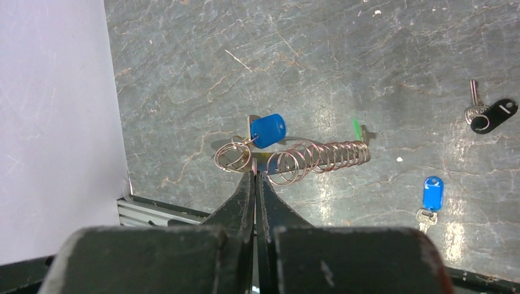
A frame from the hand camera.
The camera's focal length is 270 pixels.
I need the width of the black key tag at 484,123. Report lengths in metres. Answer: 0.023m
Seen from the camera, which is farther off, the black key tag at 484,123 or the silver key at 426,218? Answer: the silver key
